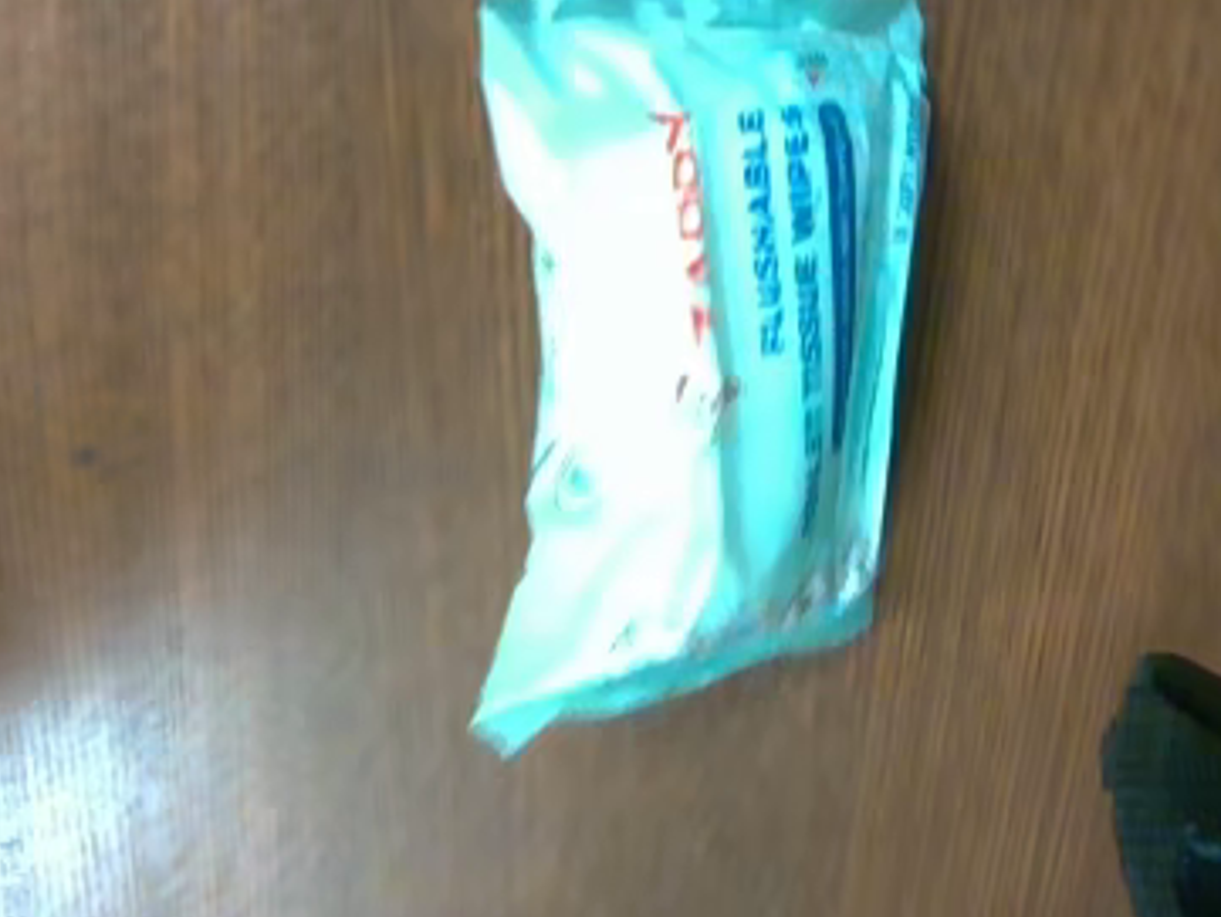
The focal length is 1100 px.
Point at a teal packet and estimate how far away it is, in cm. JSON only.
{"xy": [705, 82], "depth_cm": 14.9}
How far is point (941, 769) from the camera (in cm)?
22.4
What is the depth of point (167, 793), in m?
0.220
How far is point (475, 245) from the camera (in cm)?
19.1
